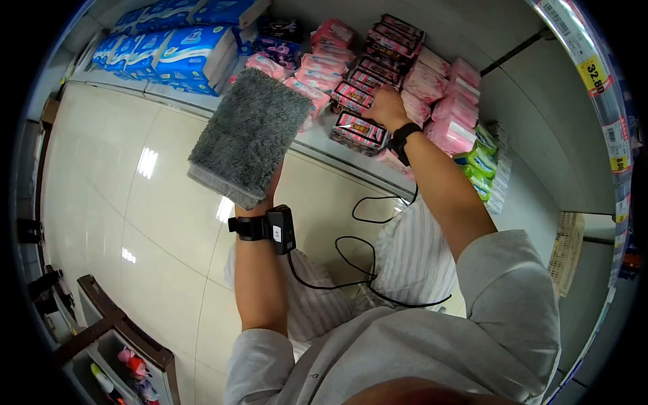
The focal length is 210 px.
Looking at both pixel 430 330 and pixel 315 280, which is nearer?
pixel 430 330

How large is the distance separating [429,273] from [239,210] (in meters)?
0.377

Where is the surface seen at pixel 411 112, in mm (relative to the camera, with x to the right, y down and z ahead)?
(218, -249, 507)

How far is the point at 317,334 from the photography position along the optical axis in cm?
39.5

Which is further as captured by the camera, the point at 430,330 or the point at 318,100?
the point at 318,100

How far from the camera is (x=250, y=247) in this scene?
29.2 cm

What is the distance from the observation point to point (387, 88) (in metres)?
0.406

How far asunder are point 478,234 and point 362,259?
562mm

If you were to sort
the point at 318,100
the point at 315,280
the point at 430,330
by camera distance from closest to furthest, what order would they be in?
the point at 430,330, the point at 315,280, the point at 318,100

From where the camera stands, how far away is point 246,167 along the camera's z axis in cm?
25.3

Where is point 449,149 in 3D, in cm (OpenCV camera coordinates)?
(29.2, -13.1, 44.5)

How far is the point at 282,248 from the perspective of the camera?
0.946 ft

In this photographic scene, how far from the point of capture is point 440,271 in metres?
0.367

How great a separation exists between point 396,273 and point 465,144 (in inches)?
13.53

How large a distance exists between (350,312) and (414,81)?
1.997 feet

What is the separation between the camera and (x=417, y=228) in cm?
38.9

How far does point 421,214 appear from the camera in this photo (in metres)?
0.387

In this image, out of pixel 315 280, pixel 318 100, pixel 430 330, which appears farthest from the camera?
pixel 318 100

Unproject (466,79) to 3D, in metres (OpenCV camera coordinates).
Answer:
(0.368, -0.338, 0.406)

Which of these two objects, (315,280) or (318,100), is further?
(318,100)

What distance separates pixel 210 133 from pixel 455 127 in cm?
48.9

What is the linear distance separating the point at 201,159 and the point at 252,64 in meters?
0.448

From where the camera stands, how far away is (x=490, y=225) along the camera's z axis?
24.6 cm
